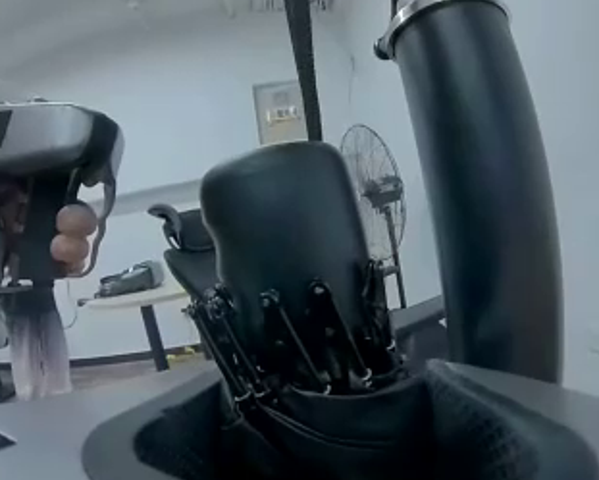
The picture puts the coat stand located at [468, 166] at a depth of nine centimetres.
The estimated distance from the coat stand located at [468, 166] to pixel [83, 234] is eighteen centimetres.
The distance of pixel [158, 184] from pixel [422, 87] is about two hundred seventy-five centimetres.
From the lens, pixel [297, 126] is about two hundred fifty-eight centimetres away.
